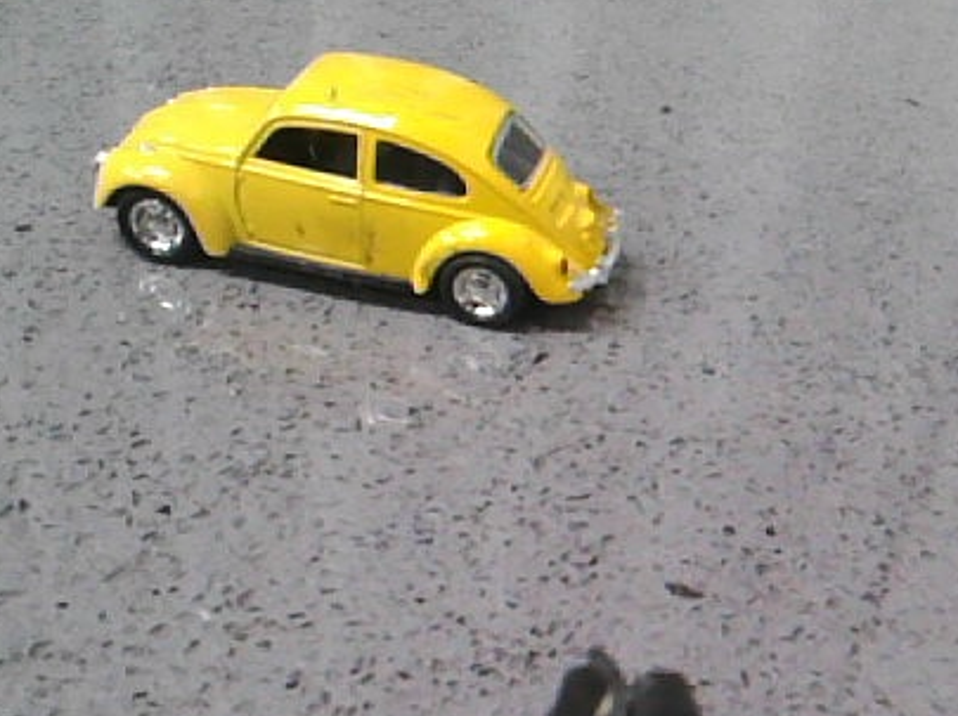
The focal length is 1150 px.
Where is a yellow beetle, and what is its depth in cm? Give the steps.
Position in the image: (386, 168)
Opposite edges: (130, 129), (619, 227)
Apparent size = sqrt((619 - 130)**2 + (227 - 129)**2) = 499 px
Real size ~ 10.4 cm
Distance from the camera = focal length * real size / apparent size = 1150 * 10.4 / 499 = 24.0 cm
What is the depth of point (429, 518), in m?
0.20
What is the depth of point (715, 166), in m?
0.33
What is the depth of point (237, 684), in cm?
16.4
